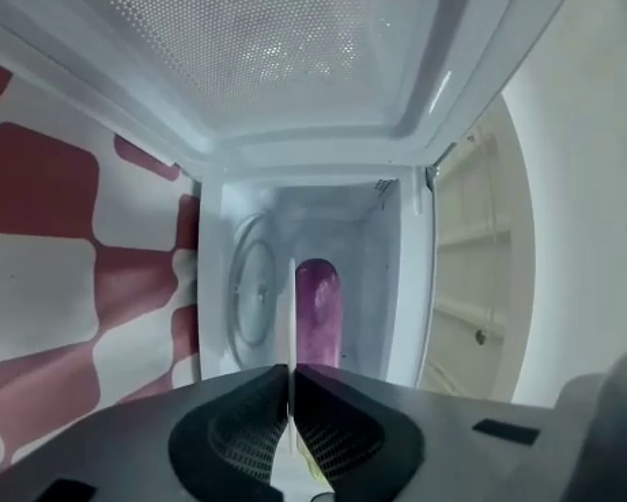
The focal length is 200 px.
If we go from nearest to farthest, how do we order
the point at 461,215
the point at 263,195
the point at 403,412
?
the point at 403,412
the point at 263,195
the point at 461,215

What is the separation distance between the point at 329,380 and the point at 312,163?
0.561 feet

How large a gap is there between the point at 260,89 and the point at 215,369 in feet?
0.914

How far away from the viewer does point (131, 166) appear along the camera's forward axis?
134 millimetres

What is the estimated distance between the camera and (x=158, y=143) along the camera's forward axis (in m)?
0.135

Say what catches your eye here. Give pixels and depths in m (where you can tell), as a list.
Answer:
- plate (291,327)
- glass turntable (249,306)
- eggplant (317,306): 0.147 m

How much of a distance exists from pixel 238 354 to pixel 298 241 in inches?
10.69

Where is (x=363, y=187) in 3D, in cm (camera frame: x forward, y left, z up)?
(22.0, -5.5, 7.0)

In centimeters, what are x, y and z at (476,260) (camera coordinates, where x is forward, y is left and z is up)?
(338.2, -305.1, -13.7)

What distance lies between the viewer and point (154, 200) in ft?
0.545

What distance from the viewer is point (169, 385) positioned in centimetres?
16.7

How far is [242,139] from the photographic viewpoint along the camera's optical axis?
15.1 cm

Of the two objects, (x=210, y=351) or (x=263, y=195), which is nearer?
(x=210, y=351)

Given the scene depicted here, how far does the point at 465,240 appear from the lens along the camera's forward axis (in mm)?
3781

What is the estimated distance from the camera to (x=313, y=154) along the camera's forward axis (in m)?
0.168

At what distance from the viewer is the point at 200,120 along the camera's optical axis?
132 millimetres

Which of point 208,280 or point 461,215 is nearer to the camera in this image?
point 208,280

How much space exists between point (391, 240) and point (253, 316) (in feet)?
0.788
